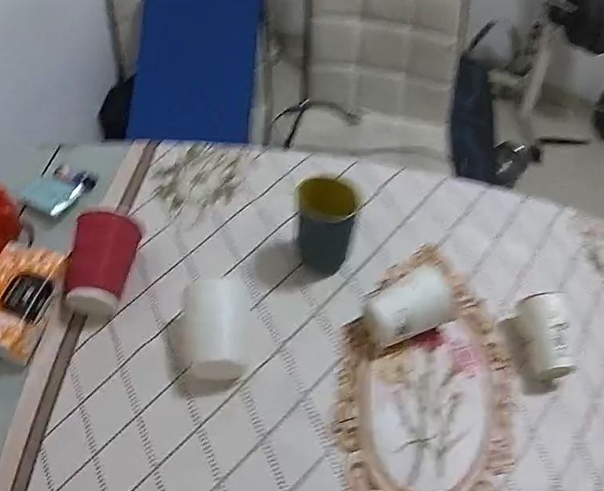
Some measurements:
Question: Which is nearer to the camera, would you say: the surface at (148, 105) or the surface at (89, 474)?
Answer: the surface at (89, 474)

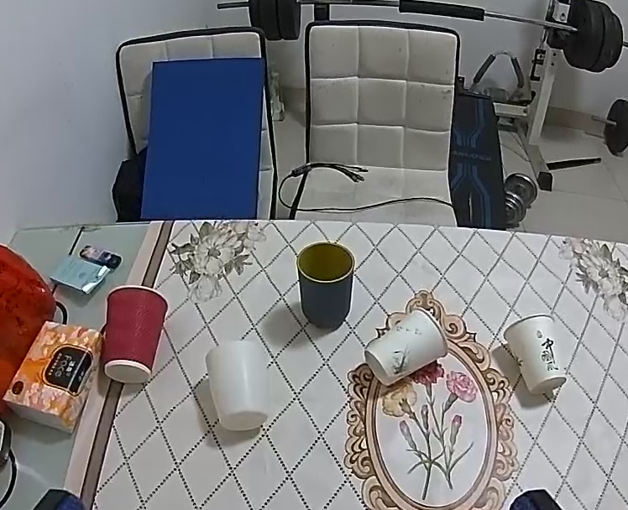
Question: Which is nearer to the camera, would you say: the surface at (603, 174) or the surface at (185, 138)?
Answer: the surface at (185, 138)

